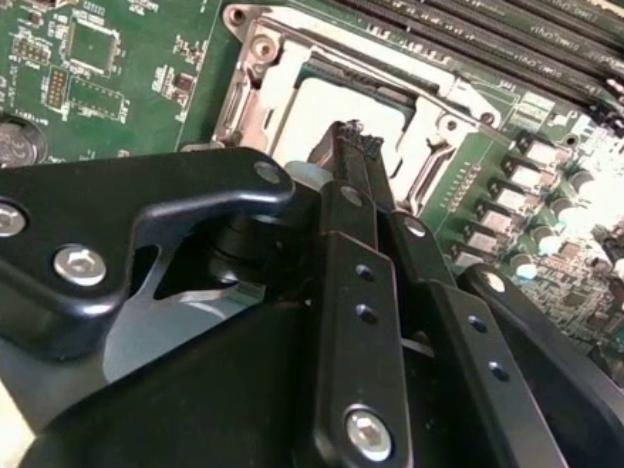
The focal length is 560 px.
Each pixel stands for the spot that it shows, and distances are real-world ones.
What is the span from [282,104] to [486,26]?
72 mm

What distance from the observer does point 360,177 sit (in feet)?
0.46

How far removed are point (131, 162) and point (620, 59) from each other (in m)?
0.16

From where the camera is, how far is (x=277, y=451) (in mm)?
67

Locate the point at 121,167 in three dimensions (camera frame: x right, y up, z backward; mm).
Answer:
(-32, 11, -93)

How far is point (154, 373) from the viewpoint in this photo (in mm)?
69

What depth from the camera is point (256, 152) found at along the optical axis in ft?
0.39

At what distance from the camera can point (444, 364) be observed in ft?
0.29

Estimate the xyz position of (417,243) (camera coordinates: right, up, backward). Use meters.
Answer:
(0.022, -0.002, -0.121)

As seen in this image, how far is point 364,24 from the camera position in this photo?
0.18 metres

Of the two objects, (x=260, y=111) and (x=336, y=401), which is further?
(x=260, y=111)

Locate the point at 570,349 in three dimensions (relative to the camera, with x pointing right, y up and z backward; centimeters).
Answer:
(4.9, -2.2, -10.9)

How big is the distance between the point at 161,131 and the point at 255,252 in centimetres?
11.5

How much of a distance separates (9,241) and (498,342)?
0.07 meters

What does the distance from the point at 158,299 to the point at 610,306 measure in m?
0.21

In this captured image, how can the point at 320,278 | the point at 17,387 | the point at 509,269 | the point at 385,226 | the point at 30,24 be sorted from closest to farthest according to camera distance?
the point at 17,387
the point at 320,278
the point at 385,226
the point at 30,24
the point at 509,269

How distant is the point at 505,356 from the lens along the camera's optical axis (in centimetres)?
9.0

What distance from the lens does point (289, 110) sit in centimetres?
19.4

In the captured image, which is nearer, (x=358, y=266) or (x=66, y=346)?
(x=66, y=346)

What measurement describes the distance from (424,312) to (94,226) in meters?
0.06

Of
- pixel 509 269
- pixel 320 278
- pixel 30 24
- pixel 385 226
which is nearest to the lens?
pixel 320 278

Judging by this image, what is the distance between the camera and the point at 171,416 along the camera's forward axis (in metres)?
0.06

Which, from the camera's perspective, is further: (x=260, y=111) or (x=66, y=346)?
(x=260, y=111)
